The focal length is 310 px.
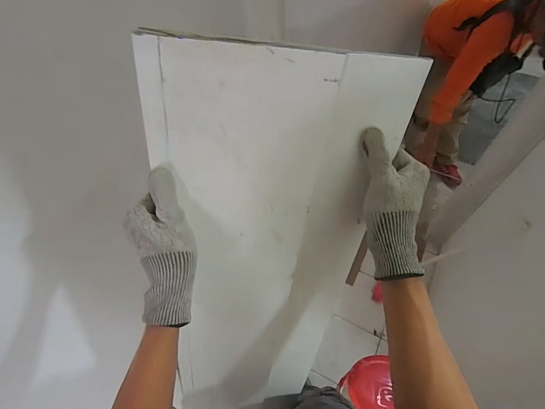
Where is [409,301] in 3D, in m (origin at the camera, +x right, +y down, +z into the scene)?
(0.159, 0.113, 0.358)

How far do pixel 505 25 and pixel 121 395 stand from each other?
1666 mm

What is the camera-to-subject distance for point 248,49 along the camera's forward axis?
0.270m

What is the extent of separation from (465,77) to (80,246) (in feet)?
5.412

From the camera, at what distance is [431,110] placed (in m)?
1.570

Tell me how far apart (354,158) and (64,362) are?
1027 mm

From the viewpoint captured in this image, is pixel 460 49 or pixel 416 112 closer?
pixel 460 49

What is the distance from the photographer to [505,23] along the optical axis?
1225mm

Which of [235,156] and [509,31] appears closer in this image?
[235,156]

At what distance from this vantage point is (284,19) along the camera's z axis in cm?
136.6

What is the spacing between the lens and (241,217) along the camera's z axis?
37.6cm

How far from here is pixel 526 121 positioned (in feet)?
3.904

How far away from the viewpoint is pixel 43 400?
0.859 meters

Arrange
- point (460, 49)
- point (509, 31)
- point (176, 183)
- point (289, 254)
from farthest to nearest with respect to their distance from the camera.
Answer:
point (460, 49) > point (509, 31) > point (289, 254) > point (176, 183)

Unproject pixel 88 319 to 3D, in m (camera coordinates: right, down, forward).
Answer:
(-0.570, 0.357, 0.944)

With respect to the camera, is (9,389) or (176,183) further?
(9,389)

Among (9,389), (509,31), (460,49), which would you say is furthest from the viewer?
(460,49)

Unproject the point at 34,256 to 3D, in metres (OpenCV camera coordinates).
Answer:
(-0.596, 0.130, 0.768)

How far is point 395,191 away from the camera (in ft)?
1.126

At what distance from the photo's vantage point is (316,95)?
303 mm

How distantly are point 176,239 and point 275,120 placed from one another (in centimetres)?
16.4

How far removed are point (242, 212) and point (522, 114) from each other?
1363mm

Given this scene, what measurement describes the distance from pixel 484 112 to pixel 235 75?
205.2 cm
